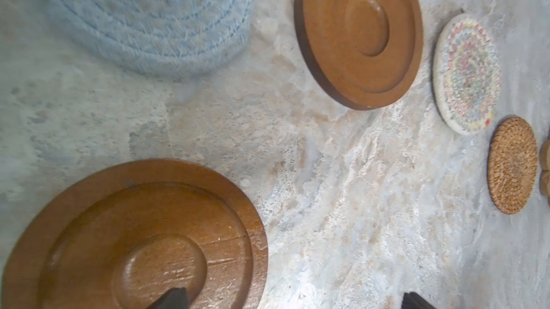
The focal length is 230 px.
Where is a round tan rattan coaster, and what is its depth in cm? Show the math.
Position in the image: (513, 150)
Edges: (509, 213), (515, 117)
Size in the image = √((515 − 509)² + (213 − 117)²) = 96 px
True size ≈ 10.6 cm
Depth = focal length × true size ÷ size in the image = 230 × 10.6 ÷ 96 = 25.4 cm
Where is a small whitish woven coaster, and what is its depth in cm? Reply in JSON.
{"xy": [467, 71], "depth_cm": 22.4}
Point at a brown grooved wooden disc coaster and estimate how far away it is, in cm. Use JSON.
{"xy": [358, 16], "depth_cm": 16.5}
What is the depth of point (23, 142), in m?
0.100
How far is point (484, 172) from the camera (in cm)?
25.9
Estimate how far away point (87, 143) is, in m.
0.109
